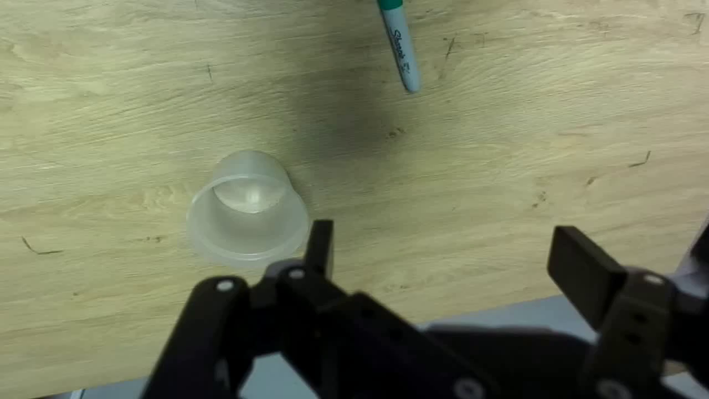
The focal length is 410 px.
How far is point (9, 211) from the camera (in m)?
0.426
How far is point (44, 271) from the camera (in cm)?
47.7
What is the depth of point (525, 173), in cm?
54.3
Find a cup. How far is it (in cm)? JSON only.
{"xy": [249, 218], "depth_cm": 48.2}
